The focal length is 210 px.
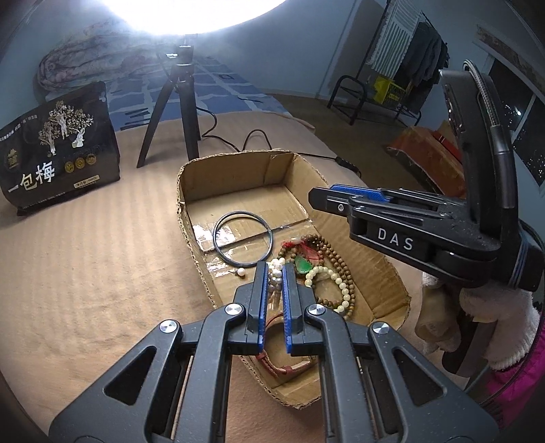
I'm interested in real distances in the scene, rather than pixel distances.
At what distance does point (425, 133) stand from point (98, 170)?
1878mm

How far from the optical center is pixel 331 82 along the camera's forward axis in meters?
1.782

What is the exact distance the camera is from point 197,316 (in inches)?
7.08

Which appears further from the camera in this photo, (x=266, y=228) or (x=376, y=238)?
(x=266, y=228)

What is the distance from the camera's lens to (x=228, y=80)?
70.6cm

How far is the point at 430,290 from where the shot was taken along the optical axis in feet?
0.342

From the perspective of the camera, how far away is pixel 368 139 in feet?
4.871

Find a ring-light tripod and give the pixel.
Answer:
(188, 108)

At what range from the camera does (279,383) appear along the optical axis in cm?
15.0

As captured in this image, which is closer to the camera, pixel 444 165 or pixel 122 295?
pixel 122 295

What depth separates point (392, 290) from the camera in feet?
0.642

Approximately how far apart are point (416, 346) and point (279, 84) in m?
1.947

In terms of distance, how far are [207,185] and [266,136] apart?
0.728 feet

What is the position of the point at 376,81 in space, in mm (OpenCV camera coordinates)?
(1022, -1319, 1580)

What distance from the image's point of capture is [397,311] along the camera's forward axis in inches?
7.25

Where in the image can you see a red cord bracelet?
(270, 366)

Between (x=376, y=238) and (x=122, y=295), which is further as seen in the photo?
(x=122, y=295)

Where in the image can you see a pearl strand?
(274, 276)

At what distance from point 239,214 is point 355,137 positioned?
4.841 feet

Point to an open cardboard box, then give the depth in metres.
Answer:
[235, 157], 0.253 metres

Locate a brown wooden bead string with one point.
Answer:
[344,266]

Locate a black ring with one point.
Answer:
[214, 234]

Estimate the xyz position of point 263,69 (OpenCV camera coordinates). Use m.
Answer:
(-0.084, -1.195, 1.421)
